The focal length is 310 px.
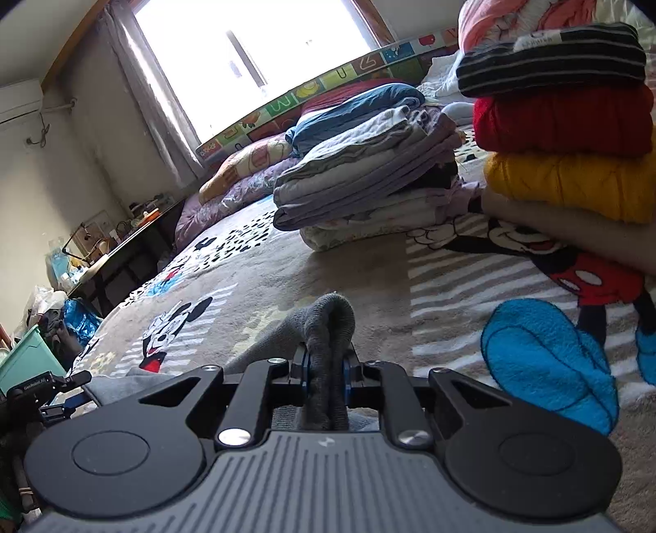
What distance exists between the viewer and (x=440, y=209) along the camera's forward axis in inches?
14.41

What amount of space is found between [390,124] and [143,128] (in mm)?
1833

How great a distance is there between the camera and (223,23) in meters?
1.277

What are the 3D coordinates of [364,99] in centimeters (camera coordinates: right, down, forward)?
(15.6, -69.9, 105.0)

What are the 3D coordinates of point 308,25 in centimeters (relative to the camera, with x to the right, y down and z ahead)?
(-9.1, -140.9, 127.6)

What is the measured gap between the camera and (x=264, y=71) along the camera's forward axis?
144.7 centimetres

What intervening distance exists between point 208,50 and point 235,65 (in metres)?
0.230

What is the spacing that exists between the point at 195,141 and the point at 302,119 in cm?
82.0

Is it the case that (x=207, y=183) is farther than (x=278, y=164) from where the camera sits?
Yes

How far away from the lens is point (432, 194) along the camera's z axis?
35.8 centimetres

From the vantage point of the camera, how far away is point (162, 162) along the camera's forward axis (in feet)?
5.473

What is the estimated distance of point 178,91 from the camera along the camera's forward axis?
151.5 cm

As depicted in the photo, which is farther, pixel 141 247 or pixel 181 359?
pixel 141 247

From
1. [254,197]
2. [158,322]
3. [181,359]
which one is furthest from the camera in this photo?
[254,197]

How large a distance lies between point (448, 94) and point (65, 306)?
1879mm

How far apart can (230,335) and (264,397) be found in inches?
13.52

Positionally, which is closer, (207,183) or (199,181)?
(207,183)

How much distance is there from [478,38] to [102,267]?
1.713 m

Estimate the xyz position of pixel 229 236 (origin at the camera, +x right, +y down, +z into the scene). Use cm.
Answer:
(-31.4, -13.8, 96.9)

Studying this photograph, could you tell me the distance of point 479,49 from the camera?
0.649 ft

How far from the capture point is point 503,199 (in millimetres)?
286

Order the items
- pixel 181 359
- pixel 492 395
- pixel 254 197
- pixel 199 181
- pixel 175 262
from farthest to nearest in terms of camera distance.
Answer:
1. pixel 199 181
2. pixel 254 197
3. pixel 175 262
4. pixel 181 359
5. pixel 492 395

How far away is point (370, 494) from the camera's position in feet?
0.136
